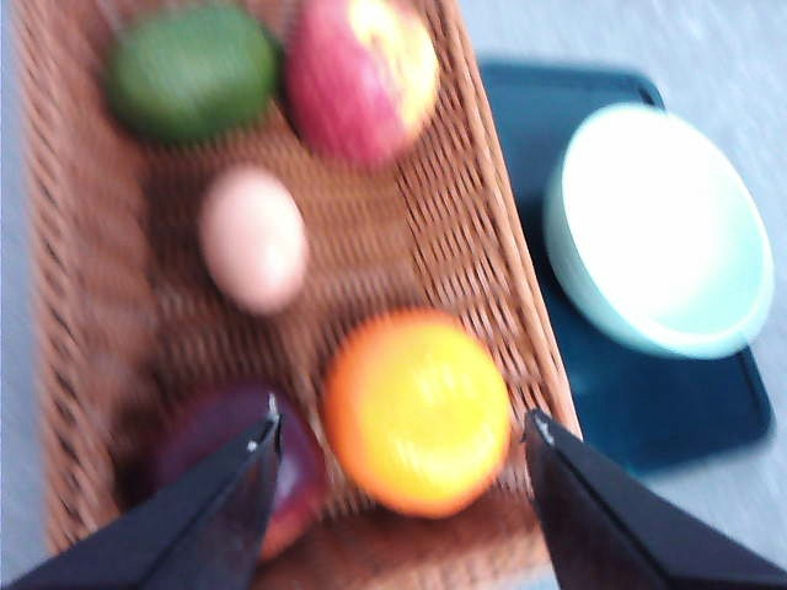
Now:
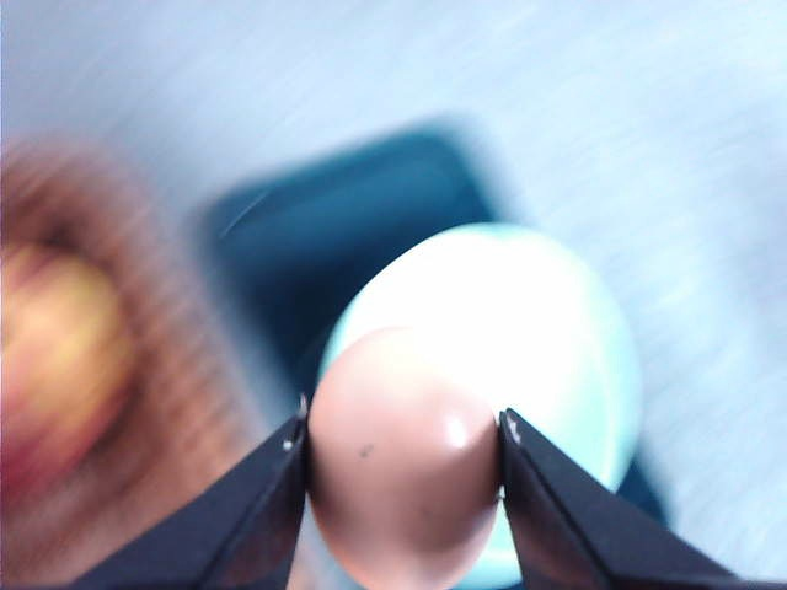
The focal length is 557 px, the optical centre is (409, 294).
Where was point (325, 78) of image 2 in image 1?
[569, 18]
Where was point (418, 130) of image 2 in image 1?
[628, 76]
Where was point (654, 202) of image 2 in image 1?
out of view
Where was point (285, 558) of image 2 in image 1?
on the gripper
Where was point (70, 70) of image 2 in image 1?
out of view
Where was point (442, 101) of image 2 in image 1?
[649, 64]
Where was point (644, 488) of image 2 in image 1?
[750, 396]
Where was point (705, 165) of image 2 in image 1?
out of view
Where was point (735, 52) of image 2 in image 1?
out of view
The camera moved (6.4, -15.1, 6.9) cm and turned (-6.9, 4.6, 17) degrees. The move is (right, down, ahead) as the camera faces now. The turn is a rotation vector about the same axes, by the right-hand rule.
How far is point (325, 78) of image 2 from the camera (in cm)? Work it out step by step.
In image 1: (569, 18)
Lens distortion: small
Without the rotation = (569, 18) rotated by (6.9, -4.6, -17) degrees = (430, -97)
Shift in y = -97 - 78 = -175 px
Pixels from centre = -97 - 294 = -391 px
Depth = (focal length * move down - pixels from centre * move ahead) / shift = (557 * (-15.1) - (-391) * 6.9) / (-175) = (-8410.7 - (-2697.9)) / (-175) = -5712.8 / (-175) = 32.6 cm
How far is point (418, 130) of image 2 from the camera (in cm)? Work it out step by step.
In image 1: (628, 76)
Lens distortion: small
Without the rotation = (628, 76) rotated by (6.9, -4.6, -17) degrees = (505, -50)
Shift in y = -50 - 130 = -180 px
Pixels from centre = -50 - 294 = -344 px
Depth = (focal length * move down - pixels from centre * move ahead) / shift = (557 * (-15.1) - (-344) * 6.9) / (-180) = (-8410.7 - (-2373.6)) / (-180) = -6037.1 / (-180) = 33.5 cm
